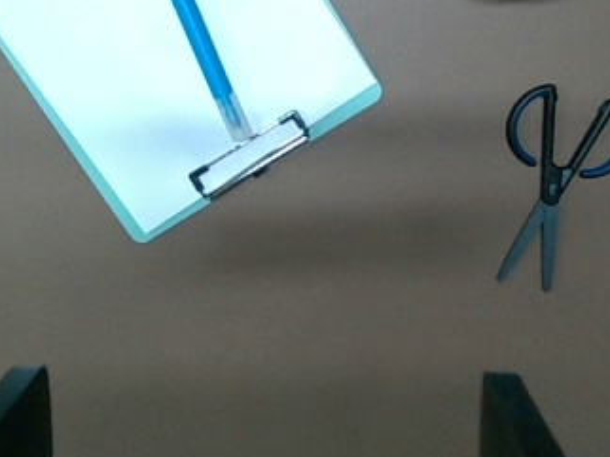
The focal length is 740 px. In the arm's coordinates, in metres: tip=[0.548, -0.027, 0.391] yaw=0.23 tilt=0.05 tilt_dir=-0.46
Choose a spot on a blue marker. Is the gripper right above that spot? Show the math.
Blue marker: at (199, 55)
Where the gripper would land: (283, 130)
Offset right in the picture ≈ -0.059 m
Offset up in the picture ≈ 0.057 m
Picture right, in the arm's axes = (cos(yaw), sin(yaw)) = (cos(0.23), sin(0.23)) = (0.974, 0.228)
Picture up, in the arm's axes = (-sin(yaw), cos(yaw)) = (-0.228, 0.974)
Move = offset right · picture right + offset up · picture up = -0.059 · (0.974, 0.228) + 0.057 · (-0.228, 0.974) = (-0.070, 0.042) m
New position = tip + move = (0.548, -0.027) + (-0.070, 0.042) = (0.478, 0.015) m
Length of the move = √((-0.070)² + 0.042²) = 0.082 m
Lined up (within 0.02 m)? 0.082 ≥ 0.02, so no
